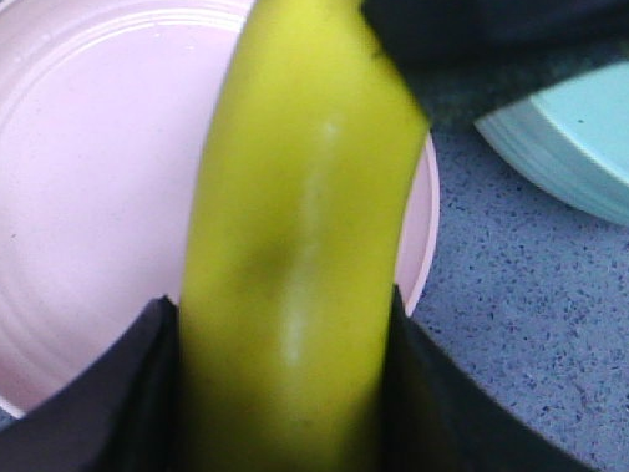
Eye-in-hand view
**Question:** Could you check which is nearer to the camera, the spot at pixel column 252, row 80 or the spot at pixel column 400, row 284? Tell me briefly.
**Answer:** Closer: the spot at pixel column 252, row 80

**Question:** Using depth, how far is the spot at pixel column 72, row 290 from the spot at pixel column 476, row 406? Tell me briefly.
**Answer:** The distance is about 7.4 inches.

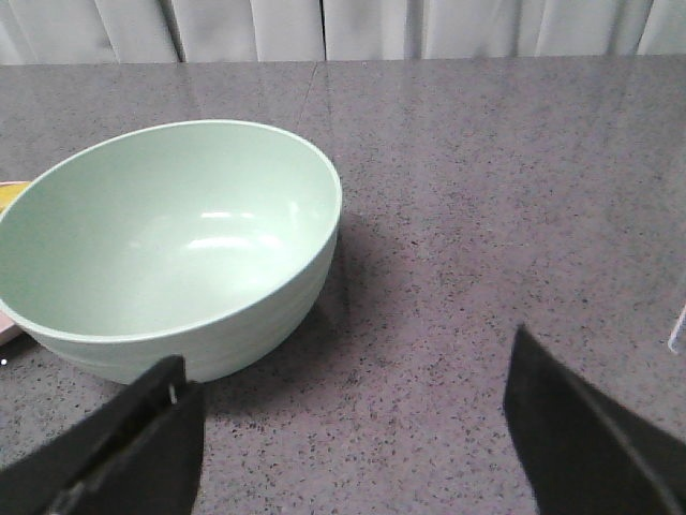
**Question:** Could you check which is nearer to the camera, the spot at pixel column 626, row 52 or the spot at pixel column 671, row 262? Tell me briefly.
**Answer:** Closer: the spot at pixel column 671, row 262

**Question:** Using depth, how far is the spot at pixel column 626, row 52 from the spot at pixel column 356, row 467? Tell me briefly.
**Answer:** The distance is about 24.6 inches.

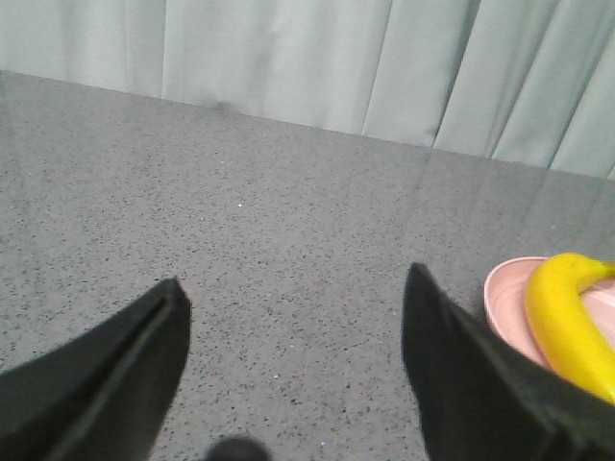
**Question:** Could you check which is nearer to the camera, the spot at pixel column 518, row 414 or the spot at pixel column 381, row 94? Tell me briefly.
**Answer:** Closer: the spot at pixel column 518, row 414

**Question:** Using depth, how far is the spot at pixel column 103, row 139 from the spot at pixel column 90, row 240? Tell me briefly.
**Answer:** The distance is about 8.7 inches.

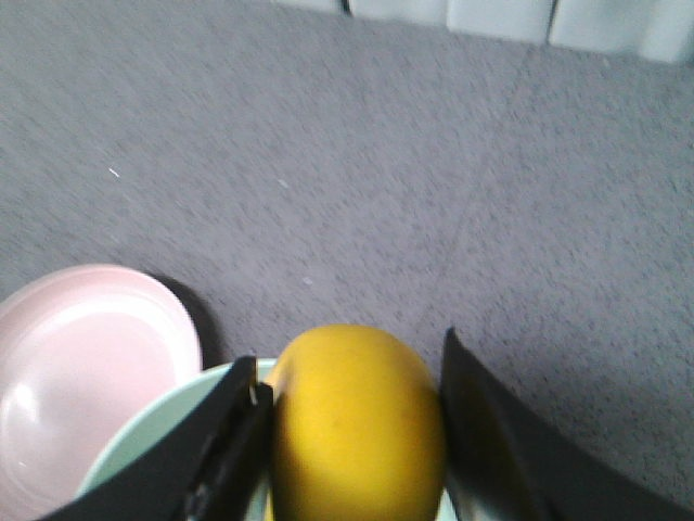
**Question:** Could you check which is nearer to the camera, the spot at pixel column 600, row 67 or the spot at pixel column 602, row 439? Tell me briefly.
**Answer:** Closer: the spot at pixel column 602, row 439

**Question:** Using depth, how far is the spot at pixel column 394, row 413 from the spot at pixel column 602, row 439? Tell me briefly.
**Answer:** The distance is about 11.8 inches.

